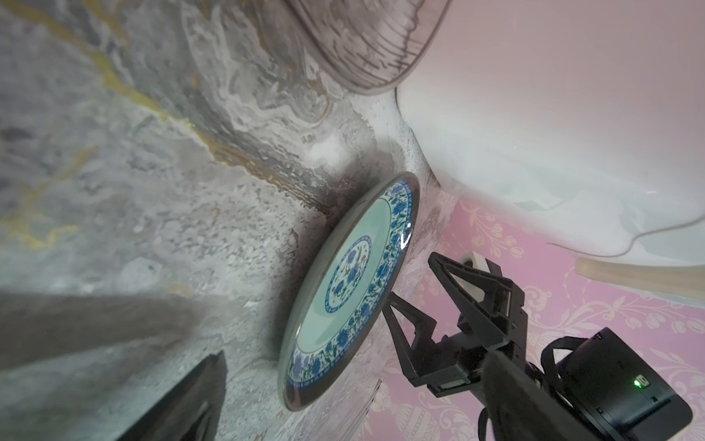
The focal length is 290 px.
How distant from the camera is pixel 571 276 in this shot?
55.9 centimetres

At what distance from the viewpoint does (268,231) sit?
114 mm

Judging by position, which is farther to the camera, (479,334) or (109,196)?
(479,334)

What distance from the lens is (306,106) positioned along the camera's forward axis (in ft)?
0.34

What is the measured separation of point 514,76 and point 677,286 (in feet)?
0.49

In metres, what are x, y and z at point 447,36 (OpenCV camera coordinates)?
(0.044, -0.080, 0.130)

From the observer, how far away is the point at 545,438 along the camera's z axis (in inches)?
2.68

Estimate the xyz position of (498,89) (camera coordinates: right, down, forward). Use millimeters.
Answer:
(64, -54, 124)

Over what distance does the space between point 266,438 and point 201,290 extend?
159 mm

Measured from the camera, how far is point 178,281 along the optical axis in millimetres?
88

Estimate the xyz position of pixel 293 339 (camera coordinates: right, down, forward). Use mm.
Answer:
(-27, 50, 137)

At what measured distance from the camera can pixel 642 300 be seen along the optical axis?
20.38 inches

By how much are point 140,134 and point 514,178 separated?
18.0cm

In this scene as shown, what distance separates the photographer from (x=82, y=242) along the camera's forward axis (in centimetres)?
6.3

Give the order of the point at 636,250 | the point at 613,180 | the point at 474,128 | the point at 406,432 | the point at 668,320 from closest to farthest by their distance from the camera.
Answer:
the point at 613,180, the point at 474,128, the point at 636,250, the point at 668,320, the point at 406,432

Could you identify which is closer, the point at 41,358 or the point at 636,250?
the point at 41,358

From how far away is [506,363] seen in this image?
0.09 metres

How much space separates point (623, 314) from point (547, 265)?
5.37 inches

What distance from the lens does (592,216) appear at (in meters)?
0.16

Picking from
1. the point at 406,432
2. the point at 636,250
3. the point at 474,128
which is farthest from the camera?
the point at 406,432

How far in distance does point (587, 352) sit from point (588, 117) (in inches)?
9.47

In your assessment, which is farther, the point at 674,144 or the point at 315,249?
the point at 315,249

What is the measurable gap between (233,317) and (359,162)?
0.297 feet
